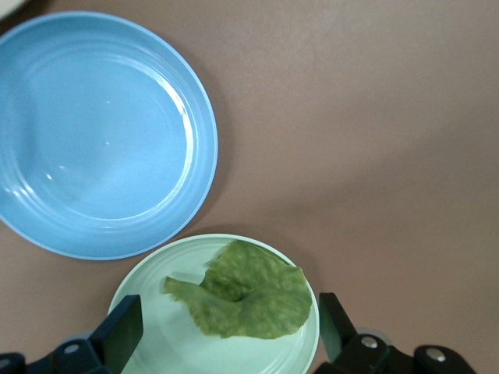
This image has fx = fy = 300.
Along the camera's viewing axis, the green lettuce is two hundred ninety-one millimetres out.
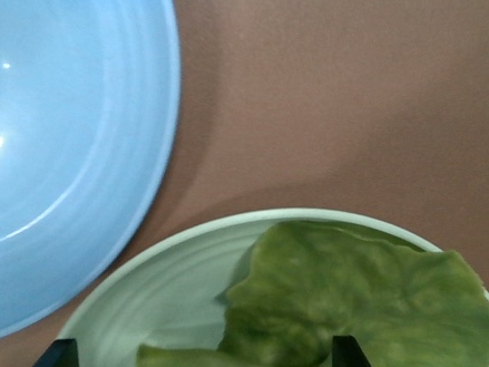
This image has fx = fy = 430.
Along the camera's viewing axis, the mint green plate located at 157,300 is one hundred sixty-eight millimetres out.
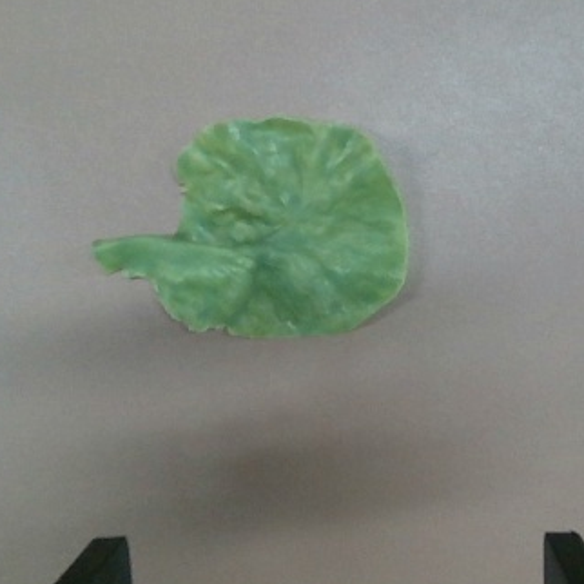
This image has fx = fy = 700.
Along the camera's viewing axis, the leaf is three hundred thirty-one millimetres out.
